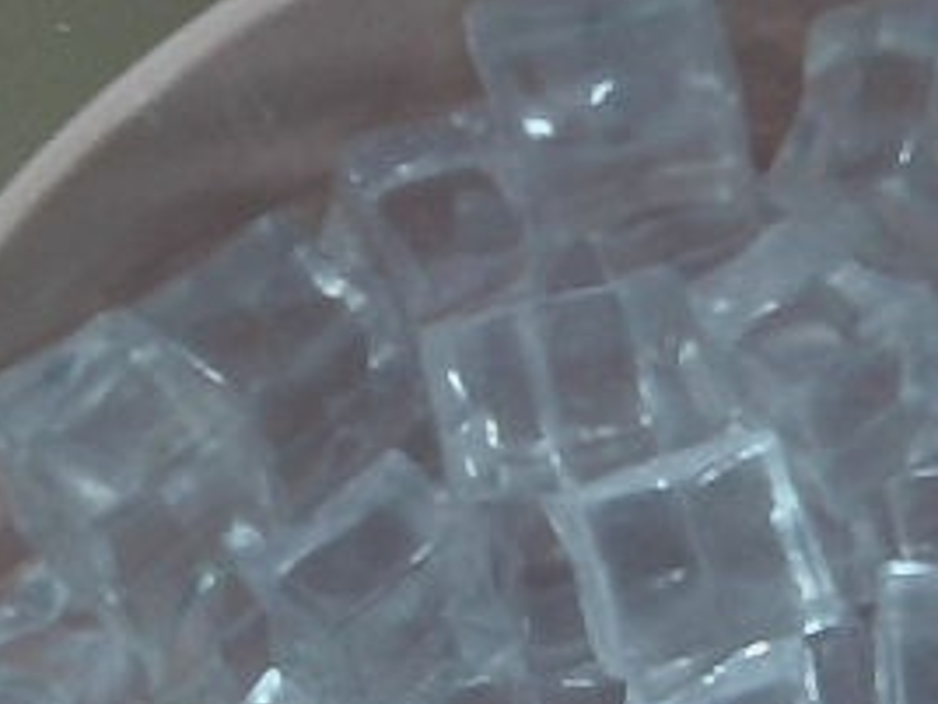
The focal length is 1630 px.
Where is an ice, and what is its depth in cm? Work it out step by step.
Position in the image: (694, 551)
Edge pixels: (583, 596), (804, 519)
Size in the image = sqrt((804 - 583)**2 + (596 - 519)**2) = 234 px
Real size ~ 2.5 cm
Distance from the camera = focal length * real size / size in the image = 1630 * 2.5 / 234 = 17.4 cm
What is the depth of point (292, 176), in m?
0.165
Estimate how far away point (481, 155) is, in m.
0.168
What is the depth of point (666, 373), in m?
0.172
